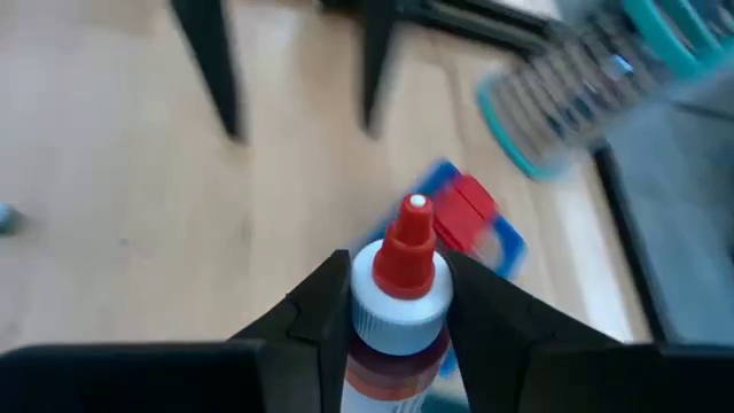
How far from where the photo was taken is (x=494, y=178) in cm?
44.8

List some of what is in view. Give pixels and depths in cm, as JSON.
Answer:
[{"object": "small red-capped bottle", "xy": [401, 275], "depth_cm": 8.7}]

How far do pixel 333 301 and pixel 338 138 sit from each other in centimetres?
31.9

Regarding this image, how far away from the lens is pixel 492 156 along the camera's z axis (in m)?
0.460

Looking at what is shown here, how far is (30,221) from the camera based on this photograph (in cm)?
25.6

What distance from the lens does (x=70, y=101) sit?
0.959ft

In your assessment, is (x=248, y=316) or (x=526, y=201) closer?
(x=248, y=316)

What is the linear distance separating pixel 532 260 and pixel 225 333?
1.094 feet

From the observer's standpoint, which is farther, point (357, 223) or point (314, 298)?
point (357, 223)

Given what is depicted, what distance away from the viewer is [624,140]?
7.376ft

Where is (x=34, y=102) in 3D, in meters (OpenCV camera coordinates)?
(-0.253, -0.078, 0.282)

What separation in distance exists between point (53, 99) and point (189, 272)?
0.174 meters

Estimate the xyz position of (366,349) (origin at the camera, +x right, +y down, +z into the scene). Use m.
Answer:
(0.000, 0.038, 0.097)

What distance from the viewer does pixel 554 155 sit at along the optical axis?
17.47 inches

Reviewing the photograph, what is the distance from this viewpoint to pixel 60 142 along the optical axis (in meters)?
0.279

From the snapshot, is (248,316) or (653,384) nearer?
(653,384)

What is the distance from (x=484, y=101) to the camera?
0.477m

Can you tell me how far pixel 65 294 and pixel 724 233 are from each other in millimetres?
3204
